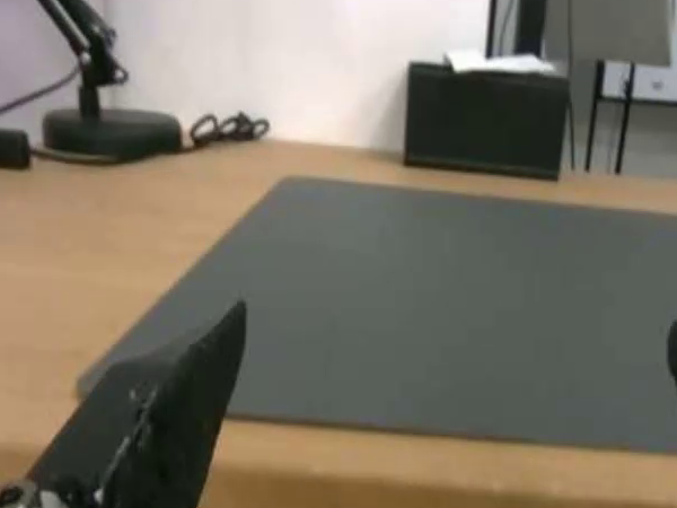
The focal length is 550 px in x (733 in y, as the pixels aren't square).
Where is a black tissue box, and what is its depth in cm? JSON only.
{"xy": [471, 122], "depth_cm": 66.0}
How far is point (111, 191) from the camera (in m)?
0.451
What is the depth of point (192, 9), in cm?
74.2
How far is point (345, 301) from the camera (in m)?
0.291
